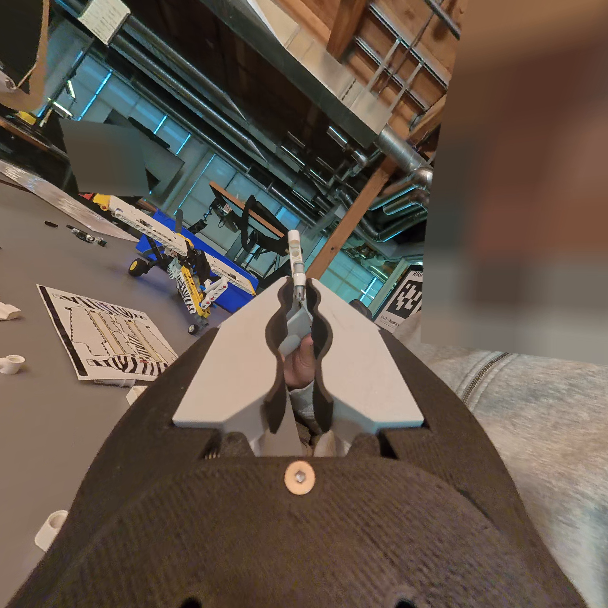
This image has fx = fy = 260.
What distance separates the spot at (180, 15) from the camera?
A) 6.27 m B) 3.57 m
B
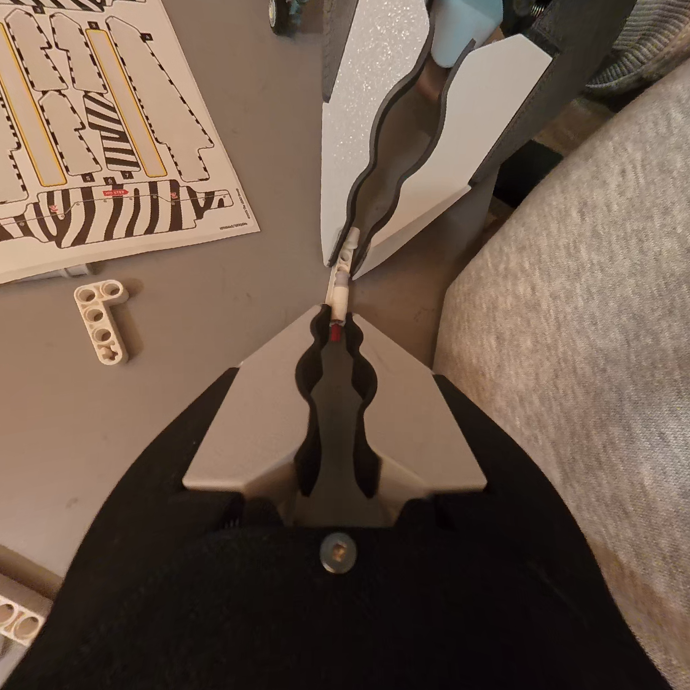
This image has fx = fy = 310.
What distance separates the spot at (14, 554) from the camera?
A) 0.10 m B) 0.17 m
A
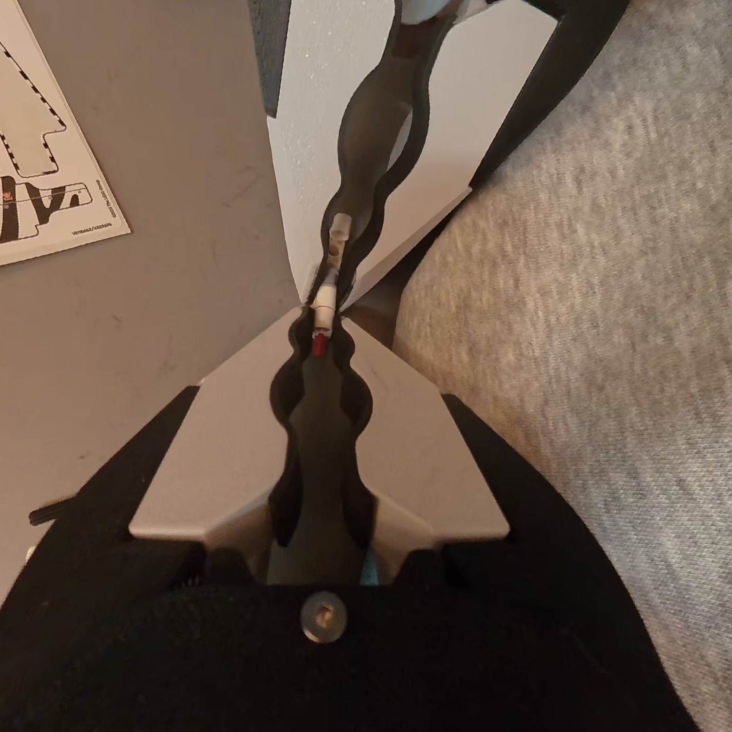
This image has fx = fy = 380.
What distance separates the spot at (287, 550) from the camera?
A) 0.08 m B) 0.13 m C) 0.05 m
B
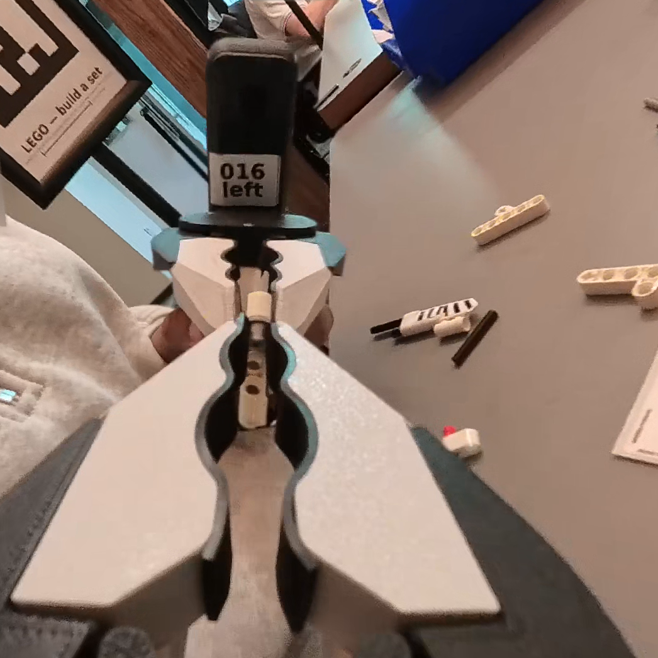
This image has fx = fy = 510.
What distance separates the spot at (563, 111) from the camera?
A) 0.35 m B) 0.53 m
A
